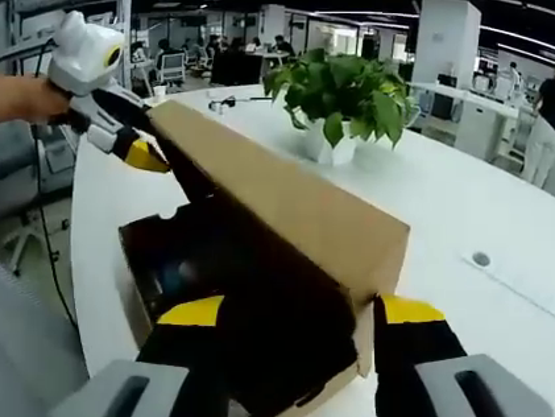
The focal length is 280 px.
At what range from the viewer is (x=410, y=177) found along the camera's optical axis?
67.0 centimetres

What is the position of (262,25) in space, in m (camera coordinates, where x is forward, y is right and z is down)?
(5.425, -0.413, -4.188)

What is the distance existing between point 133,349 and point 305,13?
6.939 metres

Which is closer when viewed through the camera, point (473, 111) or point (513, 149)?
point (513, 149)

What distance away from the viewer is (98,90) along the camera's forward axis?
245 millimetres

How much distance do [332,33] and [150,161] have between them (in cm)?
663.1

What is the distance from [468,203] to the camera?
56.1 cm

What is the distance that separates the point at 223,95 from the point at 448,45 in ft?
16.157

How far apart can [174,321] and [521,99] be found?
18.297 feet

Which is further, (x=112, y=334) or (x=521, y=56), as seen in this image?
(x=521, y=56)

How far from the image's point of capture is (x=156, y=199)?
0.547 metres

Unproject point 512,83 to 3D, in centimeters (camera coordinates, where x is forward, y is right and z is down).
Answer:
(325.5, 418.1, -211.4)

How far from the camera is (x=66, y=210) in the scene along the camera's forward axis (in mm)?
1659

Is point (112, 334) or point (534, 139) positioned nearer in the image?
point (112, 334)

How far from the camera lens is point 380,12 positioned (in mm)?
4664

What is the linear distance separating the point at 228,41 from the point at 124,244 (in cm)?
673.3

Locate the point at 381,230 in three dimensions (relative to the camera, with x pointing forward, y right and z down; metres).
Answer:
(0.128, 0.050, 0.011)

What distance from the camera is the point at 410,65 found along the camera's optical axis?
4677mm

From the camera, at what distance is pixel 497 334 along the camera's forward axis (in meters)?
0.273

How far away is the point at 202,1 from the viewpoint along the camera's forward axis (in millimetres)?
5068

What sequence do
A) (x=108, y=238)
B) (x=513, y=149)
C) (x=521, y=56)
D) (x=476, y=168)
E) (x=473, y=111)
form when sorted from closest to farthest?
(x=108, y=238), (x=476, y=168), (x=513, y=149), (x=473, y=111), (x=521, y=56)

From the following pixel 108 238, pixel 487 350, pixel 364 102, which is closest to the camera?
pixel 487 350

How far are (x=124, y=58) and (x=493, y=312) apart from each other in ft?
7.609
